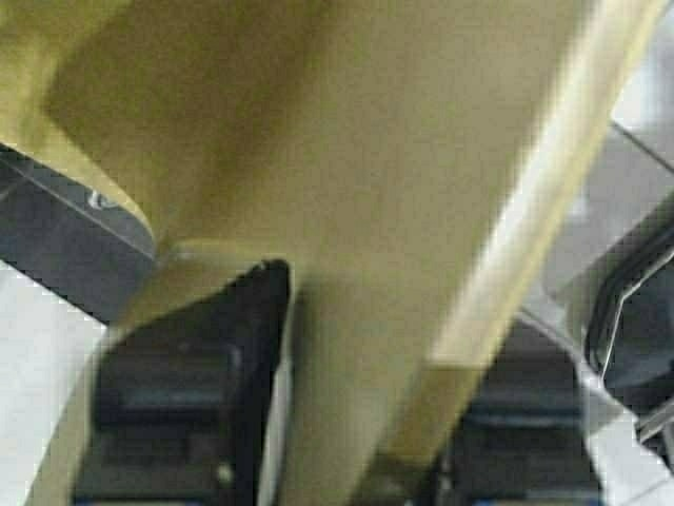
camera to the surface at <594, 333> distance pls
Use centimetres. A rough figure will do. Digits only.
95
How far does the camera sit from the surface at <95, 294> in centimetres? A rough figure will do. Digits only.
97
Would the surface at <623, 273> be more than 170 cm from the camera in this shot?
No.
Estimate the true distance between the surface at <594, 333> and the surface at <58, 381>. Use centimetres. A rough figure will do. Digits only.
71
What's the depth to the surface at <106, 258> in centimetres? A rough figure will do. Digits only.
102
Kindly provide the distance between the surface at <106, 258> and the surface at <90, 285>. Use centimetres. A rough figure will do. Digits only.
6
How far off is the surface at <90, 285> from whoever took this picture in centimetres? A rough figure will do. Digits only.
98
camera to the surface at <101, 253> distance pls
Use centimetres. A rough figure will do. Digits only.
102
